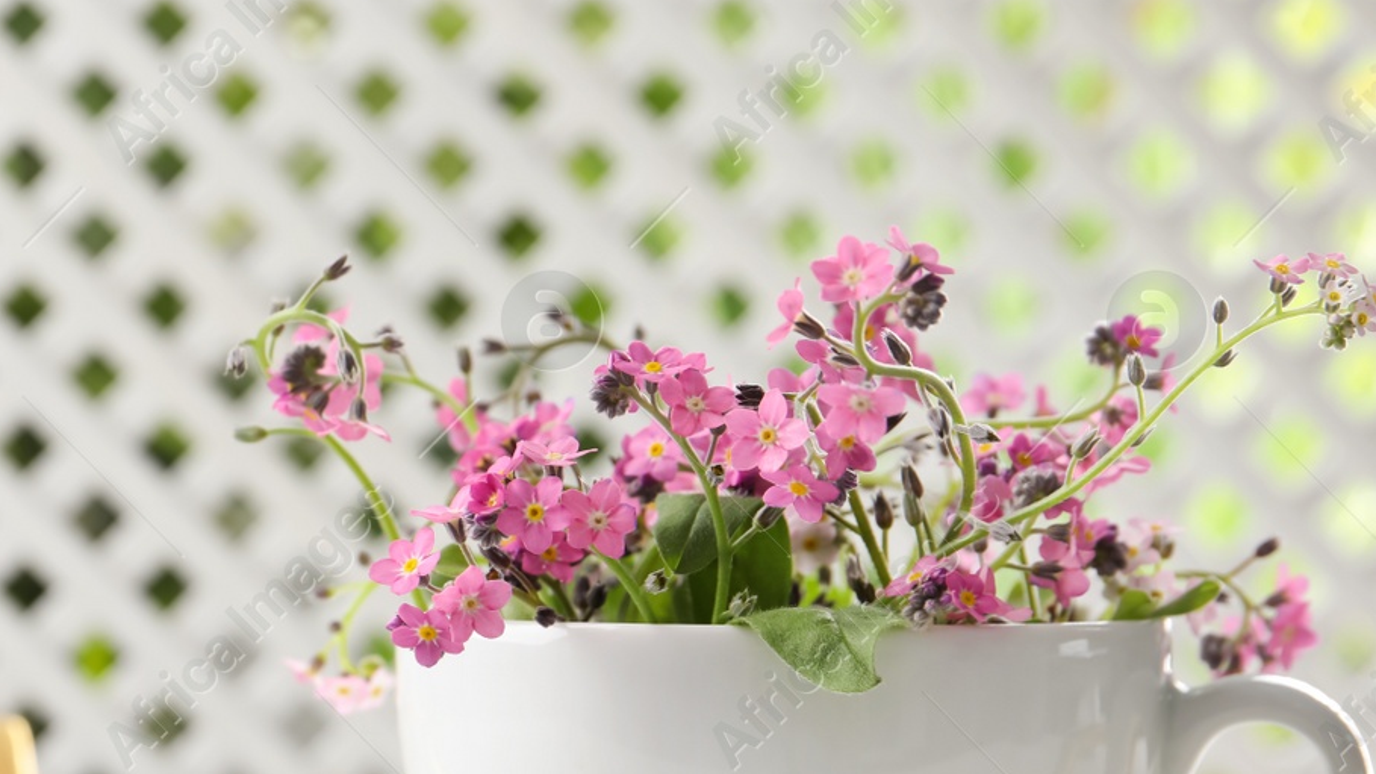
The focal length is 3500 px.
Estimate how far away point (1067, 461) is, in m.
0.411
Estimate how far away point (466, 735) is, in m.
0.416
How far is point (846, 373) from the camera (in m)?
0.392
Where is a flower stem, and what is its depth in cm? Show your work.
Pixel: (1137, 426)
Opposite edges: (934, 552), (1316, 305)
Size in the image = √((1316 - 934)² + (552 - 305)²) = 455 px
True size ≈ 5.2 cm
Depth = focal length · true size / size in the image = 3500 · 5.2 / 455 = 40.0 cm
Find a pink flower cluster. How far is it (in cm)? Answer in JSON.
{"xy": [798, 459], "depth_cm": 39.3}
